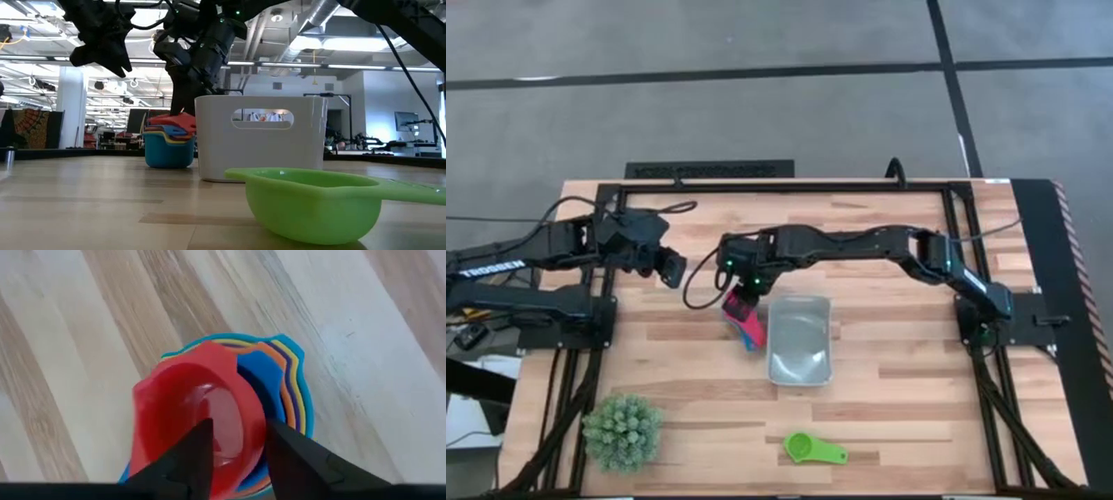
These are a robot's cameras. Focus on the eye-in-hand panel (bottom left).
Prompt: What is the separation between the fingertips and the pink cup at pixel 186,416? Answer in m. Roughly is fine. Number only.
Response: 0.03

